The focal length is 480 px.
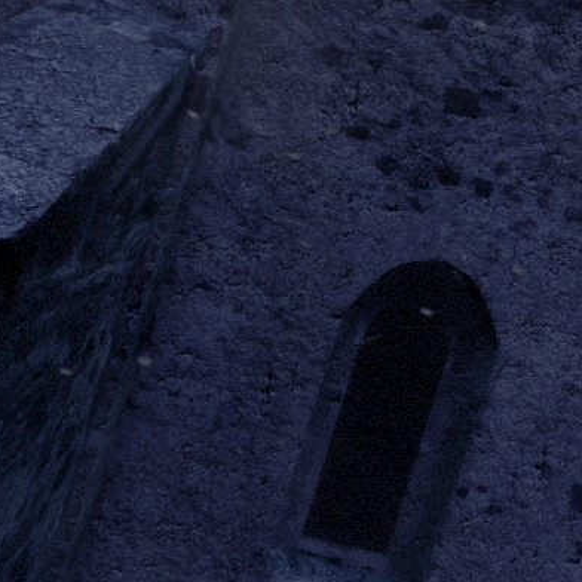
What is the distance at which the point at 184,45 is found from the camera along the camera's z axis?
207cm

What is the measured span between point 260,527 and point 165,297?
1525mm

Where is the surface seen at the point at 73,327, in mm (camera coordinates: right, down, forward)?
(-805, 123, 1807)

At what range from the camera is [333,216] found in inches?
110

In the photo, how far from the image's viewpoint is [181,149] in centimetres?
235

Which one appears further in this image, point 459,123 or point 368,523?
point 368,523

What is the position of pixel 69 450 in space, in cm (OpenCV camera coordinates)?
(-101, 71, 229)

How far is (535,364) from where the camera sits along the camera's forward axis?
9.77 ft

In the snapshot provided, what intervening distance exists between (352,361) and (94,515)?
1811 mm

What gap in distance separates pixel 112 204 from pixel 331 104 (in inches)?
60.1

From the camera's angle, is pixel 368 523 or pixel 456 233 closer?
pixel 456 233

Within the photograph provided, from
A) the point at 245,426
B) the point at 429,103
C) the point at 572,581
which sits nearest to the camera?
the point at 429,103

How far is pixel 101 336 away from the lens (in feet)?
7.25

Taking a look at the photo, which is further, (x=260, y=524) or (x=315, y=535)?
(x=315, y=535)

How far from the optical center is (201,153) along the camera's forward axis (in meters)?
2.69

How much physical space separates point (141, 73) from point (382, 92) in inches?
57.4

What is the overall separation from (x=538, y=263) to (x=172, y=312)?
7.31ft

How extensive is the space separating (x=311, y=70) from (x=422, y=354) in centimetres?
192

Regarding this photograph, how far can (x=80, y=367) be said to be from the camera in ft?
6.74

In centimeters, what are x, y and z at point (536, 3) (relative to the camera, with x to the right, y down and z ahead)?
(146, -171, 261)

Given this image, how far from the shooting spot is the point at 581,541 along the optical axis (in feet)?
10.4

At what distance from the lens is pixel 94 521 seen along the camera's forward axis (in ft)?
10.0

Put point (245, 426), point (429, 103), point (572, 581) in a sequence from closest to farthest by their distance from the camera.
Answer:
point (429, 103)
point (245, 426)
point (572, 581)
